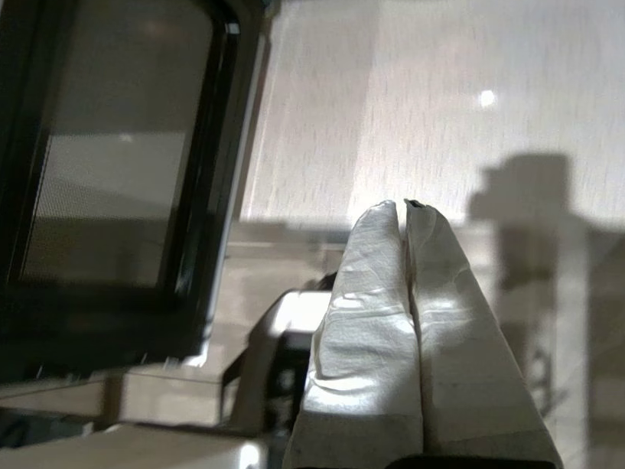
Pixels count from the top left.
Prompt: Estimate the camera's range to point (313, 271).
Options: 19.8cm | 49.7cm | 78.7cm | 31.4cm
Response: 49.7cm

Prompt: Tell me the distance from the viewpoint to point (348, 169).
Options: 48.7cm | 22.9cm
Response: 48.7cm

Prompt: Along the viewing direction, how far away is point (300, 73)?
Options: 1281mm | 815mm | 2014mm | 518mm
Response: 518mm

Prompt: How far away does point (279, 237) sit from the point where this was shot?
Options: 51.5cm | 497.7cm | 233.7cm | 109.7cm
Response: 51.5cm

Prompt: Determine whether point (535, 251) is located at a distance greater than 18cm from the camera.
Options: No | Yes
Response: Yes

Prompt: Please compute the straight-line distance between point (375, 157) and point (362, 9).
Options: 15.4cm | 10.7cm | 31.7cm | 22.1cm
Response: 15.4cm

